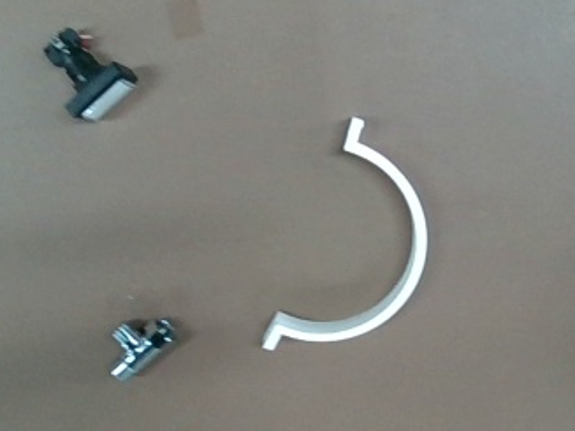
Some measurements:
Could you estimate how far the surface at (345, 284) is from the camera? Reply in plain English. -> That's 54.6 centimetres.
The surface at (322, 312) — depth? Reply in plain English. -> I'd estimate 55.1 centimetres.
Tell me the distance from the viewpoint to the surface at (131, 342). Reply in plain English. -> 54.9 centimetres, roughly.
What's the as-the-crow-flies distance from the surface at (322, 312) to the surface at (51, 39)? Reply in plain English. -> Estimated: 29.5 centimetres.
i need the depth for the surface at (243, 157)
Reply in plain English. -> The depth is 53.2 centimetres.
Has the surface at (51, 39) got more than 70 centimetres of space between it and the camera? (Y/N) -> N
I want to know how far the surface at (44, 285) is from the camera. Reply in plain English. -> Roughly 55.6 centimetres from the viewpoint.
